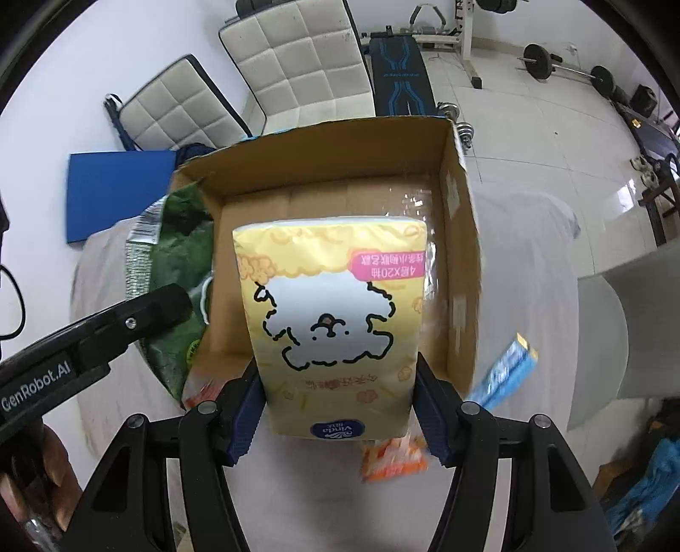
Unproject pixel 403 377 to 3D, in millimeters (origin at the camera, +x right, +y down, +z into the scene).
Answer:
(23, 31, 85)

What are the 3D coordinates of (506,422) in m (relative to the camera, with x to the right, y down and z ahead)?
(0.054, 0.043, 0.063)

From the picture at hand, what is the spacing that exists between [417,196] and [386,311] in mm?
261

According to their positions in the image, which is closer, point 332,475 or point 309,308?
point 309,308

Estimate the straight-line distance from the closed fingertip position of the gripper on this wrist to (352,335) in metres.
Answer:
0.056

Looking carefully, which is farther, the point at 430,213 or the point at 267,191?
the point at 267,191

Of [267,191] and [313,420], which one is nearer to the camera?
[313,420]

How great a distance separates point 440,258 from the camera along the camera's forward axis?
0.916ft

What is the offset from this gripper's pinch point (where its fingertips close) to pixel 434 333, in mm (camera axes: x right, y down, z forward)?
(104, 13, 141)

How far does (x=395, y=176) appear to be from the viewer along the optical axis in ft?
0.996

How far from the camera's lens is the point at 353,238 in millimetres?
72

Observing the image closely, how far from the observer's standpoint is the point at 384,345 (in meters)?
0.081

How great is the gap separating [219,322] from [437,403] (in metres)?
0.330

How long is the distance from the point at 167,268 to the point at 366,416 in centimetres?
12.0

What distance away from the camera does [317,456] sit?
28.2cm

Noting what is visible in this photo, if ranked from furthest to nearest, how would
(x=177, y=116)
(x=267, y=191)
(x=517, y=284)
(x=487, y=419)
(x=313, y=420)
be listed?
(x=177, y=116) > (x=267, y=191) > (x=517, y=284) > (x=313, y=420) > (x=487, y=419)

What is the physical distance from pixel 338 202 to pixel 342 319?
10.59 inches

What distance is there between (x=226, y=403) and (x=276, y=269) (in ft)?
0.151

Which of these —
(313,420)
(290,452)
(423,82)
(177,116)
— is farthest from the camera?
(423,82)

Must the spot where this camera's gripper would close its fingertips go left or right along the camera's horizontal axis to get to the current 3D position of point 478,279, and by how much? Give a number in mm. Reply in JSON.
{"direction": "right", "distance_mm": 101}

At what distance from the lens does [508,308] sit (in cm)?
25.6

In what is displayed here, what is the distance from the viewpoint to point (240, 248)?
7.7 centimetres

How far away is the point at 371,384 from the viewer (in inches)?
3.33

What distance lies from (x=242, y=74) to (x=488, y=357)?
0.961 m

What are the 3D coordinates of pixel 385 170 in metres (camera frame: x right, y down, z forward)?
(0.057, -0.144, 0.293)

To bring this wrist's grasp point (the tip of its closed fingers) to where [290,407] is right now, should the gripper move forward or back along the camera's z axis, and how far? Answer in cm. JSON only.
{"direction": "back", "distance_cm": 4.2}

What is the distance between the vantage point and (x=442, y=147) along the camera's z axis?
235 mm
